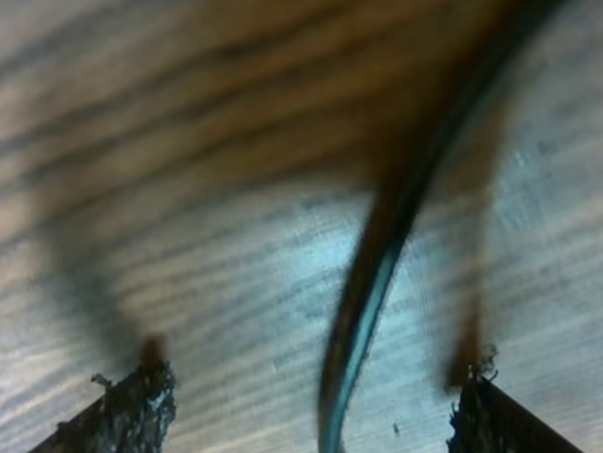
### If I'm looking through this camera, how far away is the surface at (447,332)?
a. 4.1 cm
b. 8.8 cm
b. 8.8 cm

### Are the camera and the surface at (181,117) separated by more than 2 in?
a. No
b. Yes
b. Yes

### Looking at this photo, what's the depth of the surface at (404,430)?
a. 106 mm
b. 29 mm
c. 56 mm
a. 106 mm

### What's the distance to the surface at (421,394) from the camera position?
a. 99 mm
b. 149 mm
a. 99 mm

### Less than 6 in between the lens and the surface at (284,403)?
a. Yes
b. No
a. Yes

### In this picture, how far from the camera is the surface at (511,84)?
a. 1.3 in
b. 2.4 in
b. 2.4 in

